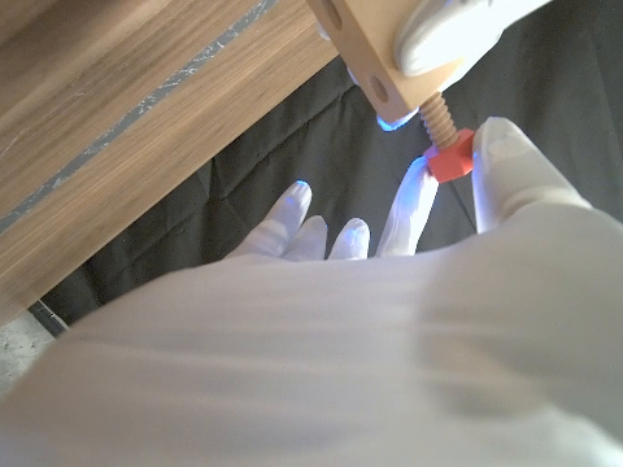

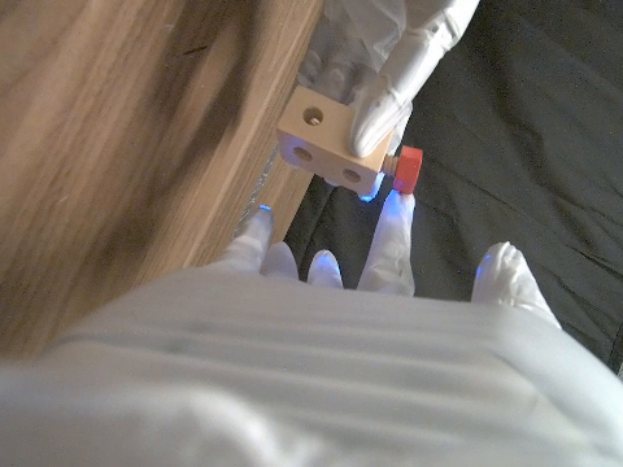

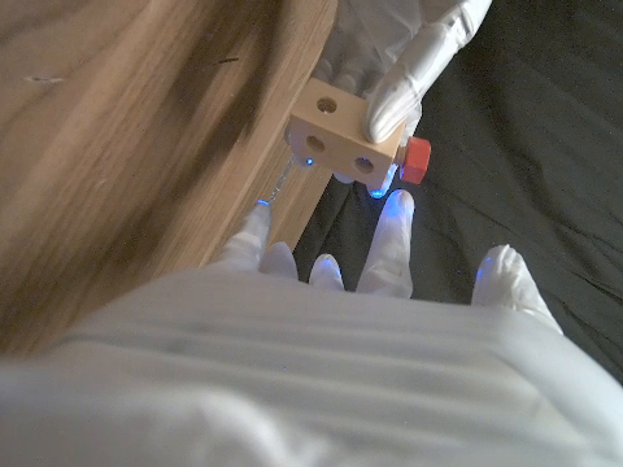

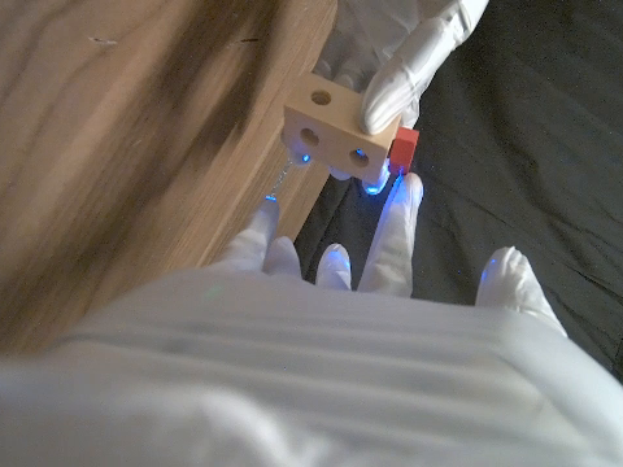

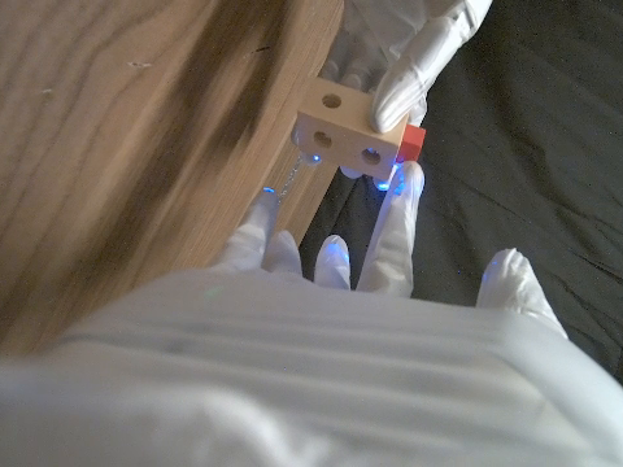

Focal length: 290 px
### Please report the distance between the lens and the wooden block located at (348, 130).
About 6.7 inches

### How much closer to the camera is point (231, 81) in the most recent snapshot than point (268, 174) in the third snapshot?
4.9 inches

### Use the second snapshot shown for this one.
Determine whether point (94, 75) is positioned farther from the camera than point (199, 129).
No

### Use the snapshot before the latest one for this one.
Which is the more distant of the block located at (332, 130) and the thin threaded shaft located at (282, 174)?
The thin threaded shaft

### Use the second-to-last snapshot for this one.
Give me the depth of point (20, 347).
About 7.6 inches

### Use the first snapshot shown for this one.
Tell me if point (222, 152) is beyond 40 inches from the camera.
No

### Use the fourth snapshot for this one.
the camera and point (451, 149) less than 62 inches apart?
Yes

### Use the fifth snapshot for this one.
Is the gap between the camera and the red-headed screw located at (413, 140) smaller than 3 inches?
No

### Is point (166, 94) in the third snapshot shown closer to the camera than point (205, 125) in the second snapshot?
Yes

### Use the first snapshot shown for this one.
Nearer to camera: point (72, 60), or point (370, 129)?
Point (72, 60)

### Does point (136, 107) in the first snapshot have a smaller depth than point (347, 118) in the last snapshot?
No

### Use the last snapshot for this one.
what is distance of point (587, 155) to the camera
About 25.1 inches

